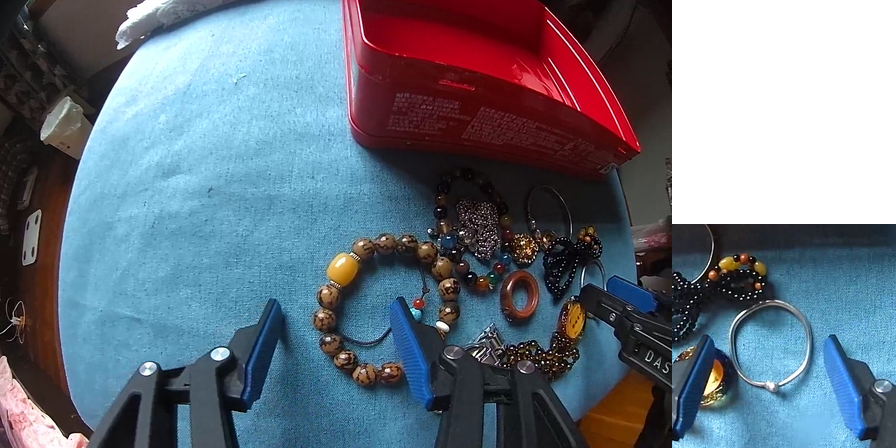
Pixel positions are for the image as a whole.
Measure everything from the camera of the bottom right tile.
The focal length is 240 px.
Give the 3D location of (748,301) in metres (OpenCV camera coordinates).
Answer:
(-0.019, -0.019, 0.130)

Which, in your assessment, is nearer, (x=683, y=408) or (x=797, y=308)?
(x=683, y=408)

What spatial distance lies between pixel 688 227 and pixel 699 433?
0.430ft

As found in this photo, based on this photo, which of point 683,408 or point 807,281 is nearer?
point 683,408

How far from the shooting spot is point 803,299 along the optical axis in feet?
0.421

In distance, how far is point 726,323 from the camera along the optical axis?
0.131 m

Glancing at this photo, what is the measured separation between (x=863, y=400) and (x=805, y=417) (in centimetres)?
5.9

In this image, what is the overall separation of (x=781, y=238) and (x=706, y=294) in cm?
5.3

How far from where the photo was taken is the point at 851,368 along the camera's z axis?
0.096 meters

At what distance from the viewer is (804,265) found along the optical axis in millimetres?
127

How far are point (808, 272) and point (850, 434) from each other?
0.323 ft

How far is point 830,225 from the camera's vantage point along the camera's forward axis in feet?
0.411

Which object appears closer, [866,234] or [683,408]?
[683,408]

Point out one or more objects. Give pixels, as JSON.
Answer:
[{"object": "round amber-faced pendant", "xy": [717, 377]}, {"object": "thin silver wire bangle", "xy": [771, 345]}]

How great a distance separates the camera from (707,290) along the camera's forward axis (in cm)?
11.9

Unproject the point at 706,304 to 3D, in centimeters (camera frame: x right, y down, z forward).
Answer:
(-4.5, -1.7, 13.1)

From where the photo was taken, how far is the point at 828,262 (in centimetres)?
12.6

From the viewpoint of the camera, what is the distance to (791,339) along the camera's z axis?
13.0 cm
